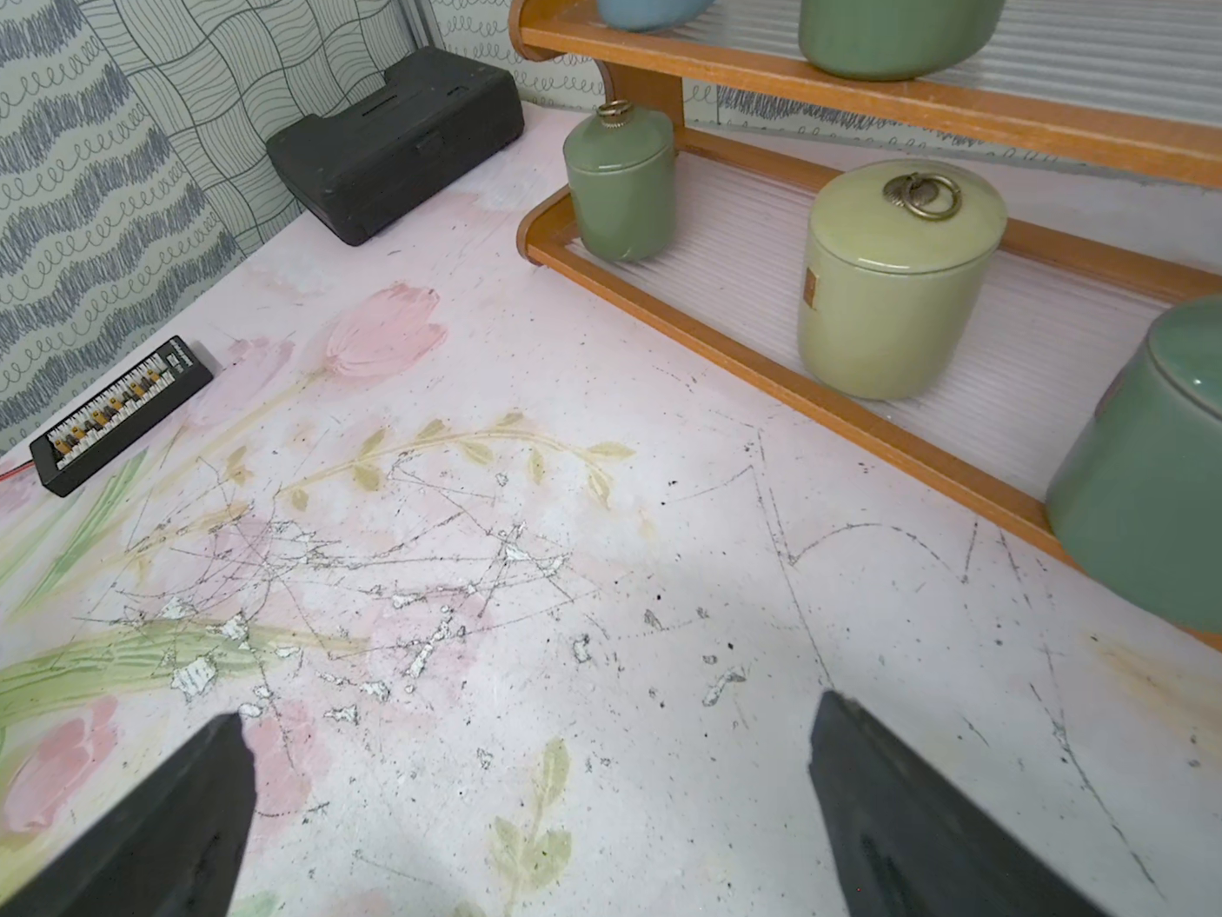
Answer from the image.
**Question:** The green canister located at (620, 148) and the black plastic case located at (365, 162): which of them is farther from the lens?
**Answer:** The black plastic case

